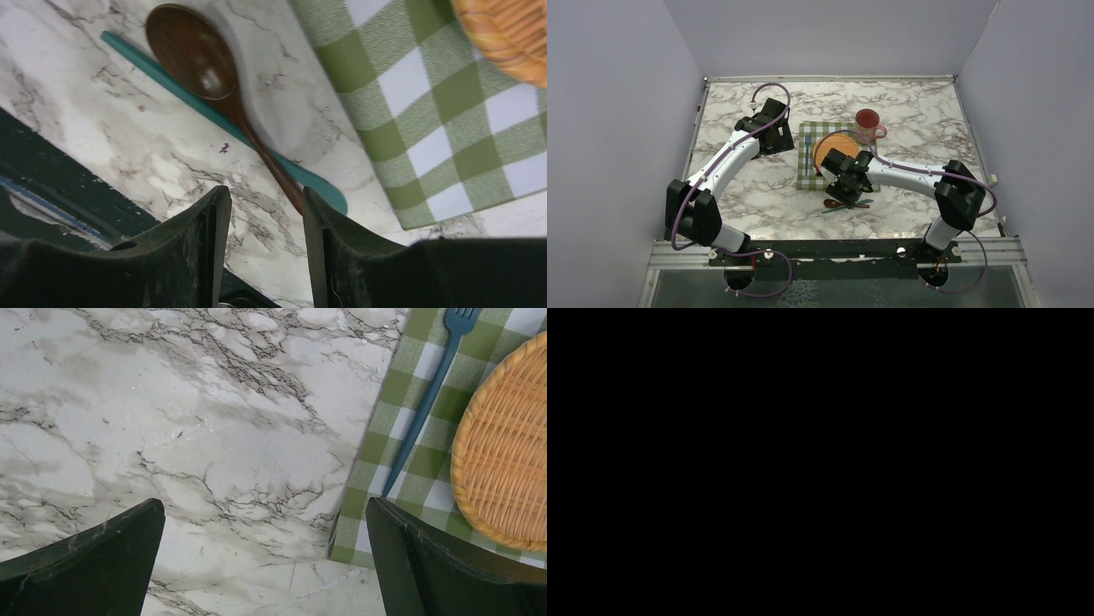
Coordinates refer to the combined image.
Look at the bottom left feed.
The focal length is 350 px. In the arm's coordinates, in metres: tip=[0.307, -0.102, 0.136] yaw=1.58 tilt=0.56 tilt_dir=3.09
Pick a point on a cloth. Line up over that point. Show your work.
Cloth: at (398, 425)
Spot straight below the gripper: (266, 436)
Gap right in the picture ~ 0.101 m
Gap up in the picture ~ 0.008 m
Picture right, in the arm's axes = (cos(yaw), sin(yaw)) = (cos(1.58), sin(1.58)) = (-0.009, 1.000)
Picture up, in the arm's axes = (-sin(yaw), cos(yaw)) = (-1.000, -0.009)
Move = gap right * picture right + gap up * picture up = 0.101 * (-0.009, 1.000) + 0.008 * (-1.000, -0.009) = (-0.009, 0.101) m
Goal = tip + move = (0.307, -0.102) + (-0.009, 0.101) = (0.298, -0.001) m
Length of the move = sqrt((-0.009)**2 + 0.101**2) = 0.101 m
Lined up to begin with (within 0.02 m)? 0.101 >= 0.02, so no
